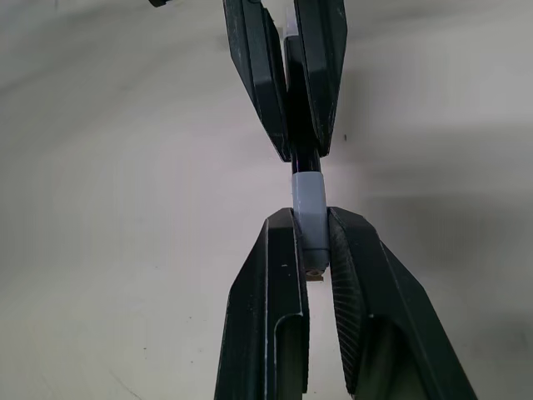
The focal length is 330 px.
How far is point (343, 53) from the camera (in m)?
0.103
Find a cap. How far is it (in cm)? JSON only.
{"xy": [306, 200], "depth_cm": 9.5}
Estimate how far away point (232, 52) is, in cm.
10.7
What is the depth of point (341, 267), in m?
0.077
